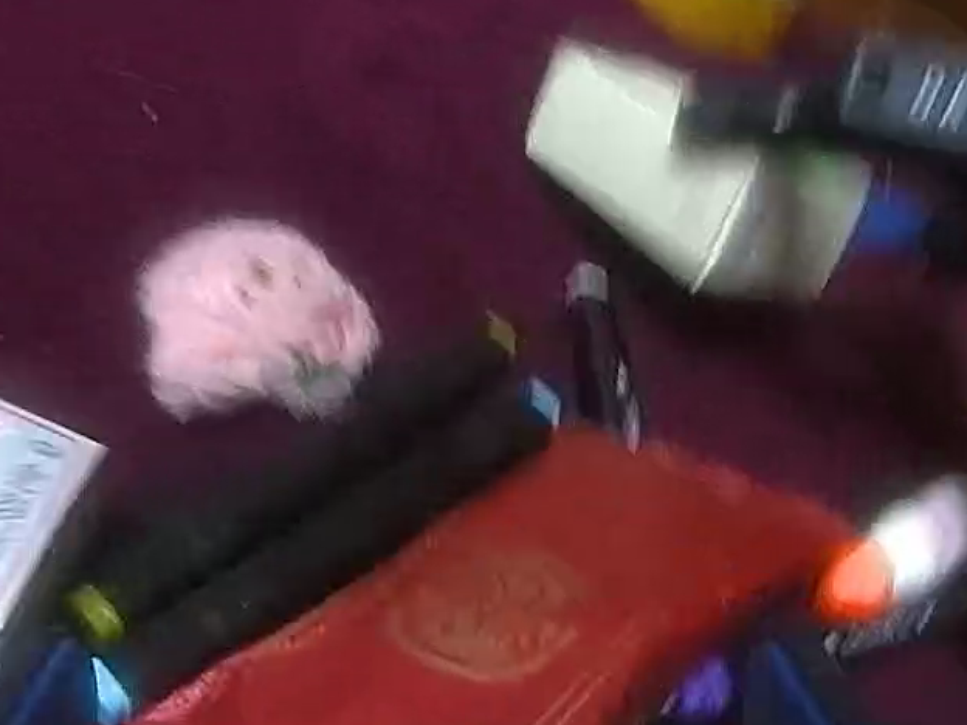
If a cursor that belongs on the pink fluffy ball sat on the red packet at [471, 652] instead, which way would it be off, left or right?
=> Right
In the camera image, which one lacks the other on its right side: the red packet at [471, 652] or the pink fluffy ball?
=> The red packet
